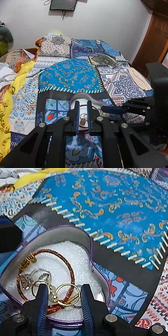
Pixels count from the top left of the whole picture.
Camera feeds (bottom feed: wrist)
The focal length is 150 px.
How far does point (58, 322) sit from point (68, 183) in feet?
0.670

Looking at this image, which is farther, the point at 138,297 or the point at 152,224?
the point at 152,224

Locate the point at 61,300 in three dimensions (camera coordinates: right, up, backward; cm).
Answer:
(-1.9, -4.2, -12.7)

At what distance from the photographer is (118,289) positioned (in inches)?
6.30

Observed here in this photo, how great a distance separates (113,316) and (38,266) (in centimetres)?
9.4

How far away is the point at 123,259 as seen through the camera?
0.602 ft

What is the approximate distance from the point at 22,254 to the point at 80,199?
12.5 cm

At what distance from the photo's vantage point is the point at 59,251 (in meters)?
0.159

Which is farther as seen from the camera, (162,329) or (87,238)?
(87,238)

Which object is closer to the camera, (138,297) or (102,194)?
(138,297)

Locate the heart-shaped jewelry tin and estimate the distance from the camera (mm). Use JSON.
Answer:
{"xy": [10, 286], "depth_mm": 127}

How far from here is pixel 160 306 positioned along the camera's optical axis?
0.130 m

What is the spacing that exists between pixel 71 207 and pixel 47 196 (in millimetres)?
42

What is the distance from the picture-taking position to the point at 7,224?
0.085m

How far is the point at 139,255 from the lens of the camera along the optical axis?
0.187 m

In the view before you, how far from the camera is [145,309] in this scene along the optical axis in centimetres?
13.5

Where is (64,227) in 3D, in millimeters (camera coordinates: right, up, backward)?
(-20, 27, -162)

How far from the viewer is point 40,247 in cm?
15.8
